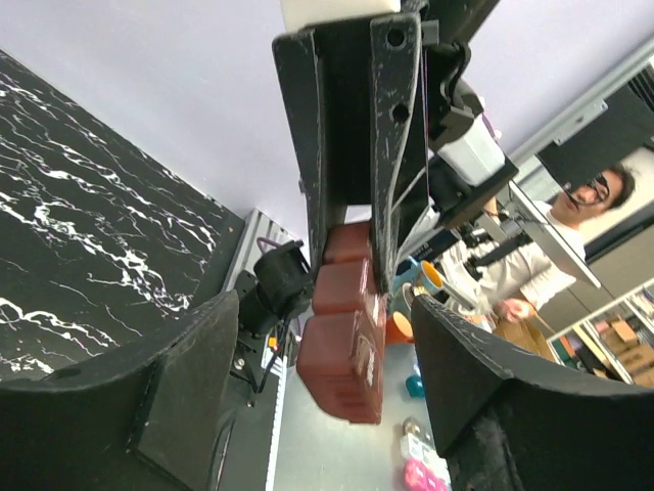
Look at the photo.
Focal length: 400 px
### For my depth test, please say which of the spot at pixel <125, 223> and the spot at pixel <156, 129> is the farther object.
The spot at pixel <156, 129>.

### For my depth test, please say which of the spot at pixel <486, 458> and the spot at pixel <44, 119> is the farther object.
The spot at pixel <44, 119>.

### For my depth test, please say which of the spot at pixel <582, 61> and the spot at pixel <605, 359> is the farther object.
The spot at pixel <605, 359>.

### Work out how far the spot at pixel <173, 239> is from the camera's viewpoint.
60.4 centimeters.

### Any idea how far the spot at pixel <156, 129> is from the spot at pixel <44, 119>?
19.2 centimeters.

### In three-dimensional space, how far apart are the spot at pixel <125, 223> and the spot at pixel <486, 458>?
57.9 centimeters.

### How far apart, point to point, are the spot at pixel <173, 239> and the spot at pixel <605, 359>?
393.1 centimeters.

